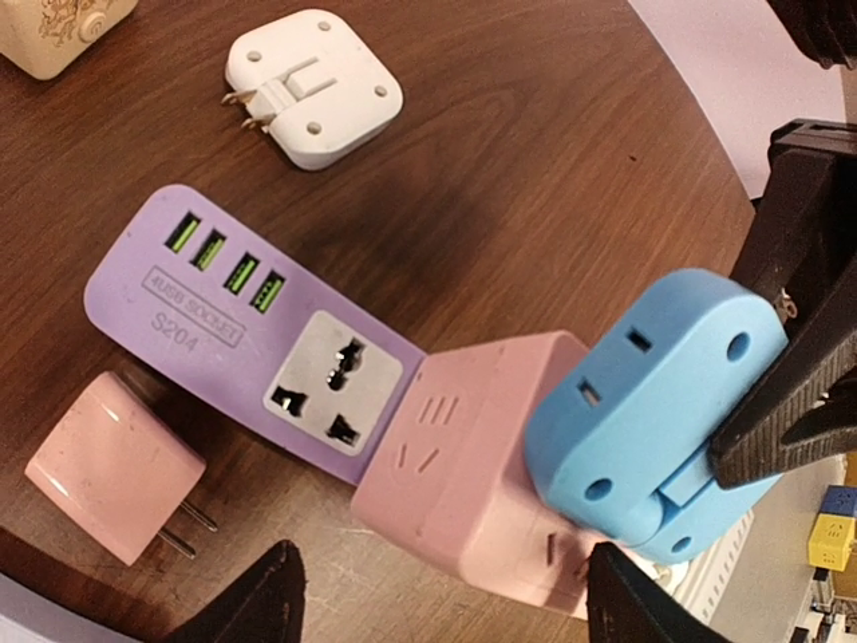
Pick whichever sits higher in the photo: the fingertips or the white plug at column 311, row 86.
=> the white plug at column 311, row 86
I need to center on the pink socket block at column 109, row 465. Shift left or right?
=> left
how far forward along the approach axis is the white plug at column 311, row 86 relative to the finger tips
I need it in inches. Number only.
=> 4
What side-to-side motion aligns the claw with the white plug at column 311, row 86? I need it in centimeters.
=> 5 left
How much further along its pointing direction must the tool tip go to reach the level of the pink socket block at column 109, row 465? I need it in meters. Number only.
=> 0.01
